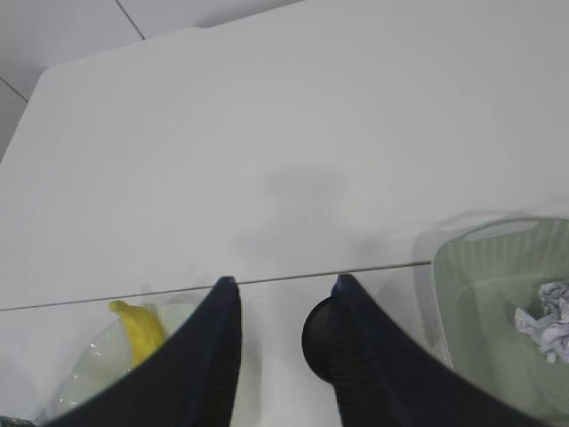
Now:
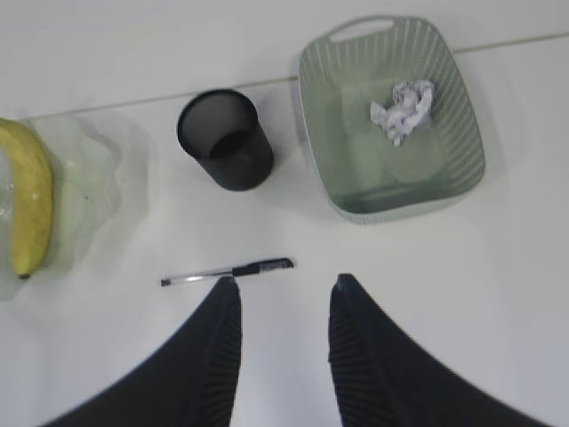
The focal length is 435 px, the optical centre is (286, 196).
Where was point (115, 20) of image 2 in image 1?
[235, 198]
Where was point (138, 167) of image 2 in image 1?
[251, 357]
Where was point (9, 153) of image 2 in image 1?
[131, 340]
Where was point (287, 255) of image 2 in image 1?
out of view
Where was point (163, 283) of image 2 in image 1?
out of view
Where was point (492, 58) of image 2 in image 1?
out of view
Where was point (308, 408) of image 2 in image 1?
out of view
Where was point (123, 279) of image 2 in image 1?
out of view
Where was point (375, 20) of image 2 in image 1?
[516, 223]
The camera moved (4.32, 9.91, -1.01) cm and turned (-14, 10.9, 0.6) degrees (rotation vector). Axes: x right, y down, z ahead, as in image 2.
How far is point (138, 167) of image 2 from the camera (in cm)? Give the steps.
In image 1: (251, 357)
Lens distortion: small
Without the rotation = (251, 357) rotated by (14, -10.9, -0.6) degrees = (171, 248)
Disparity in y = 248 - 167 = 81 px
Pixels from centre = 248 - 196 = 52 px
Depth = (focal length × move down - pixels from centre × move ahead) / disparity = (435 × 9.91 - 52 × (-1.01)) / 81 = (4310.85 - (-52.52)) / 81 = 4363.37 / 81 = 53.9 cm
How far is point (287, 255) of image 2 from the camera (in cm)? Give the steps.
In image 1: out of view, so can't triangulate
Estimated depth ≈ 48.3 cm
